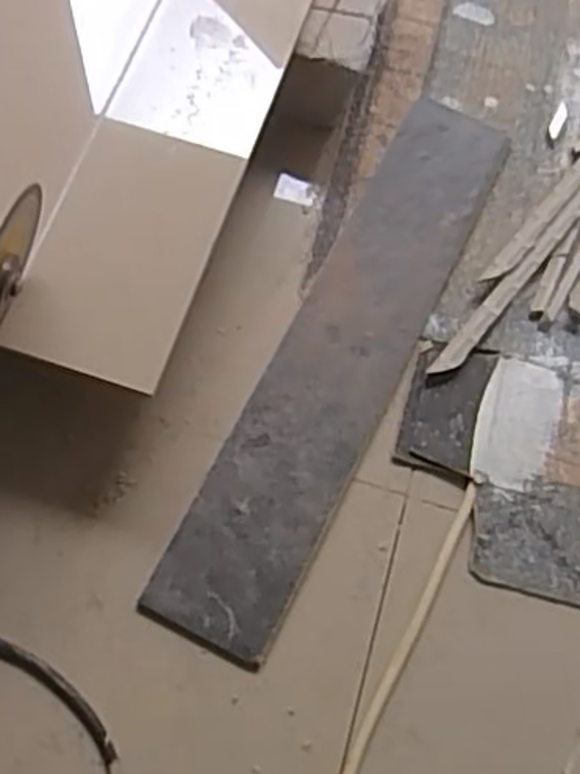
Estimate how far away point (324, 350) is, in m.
0.559
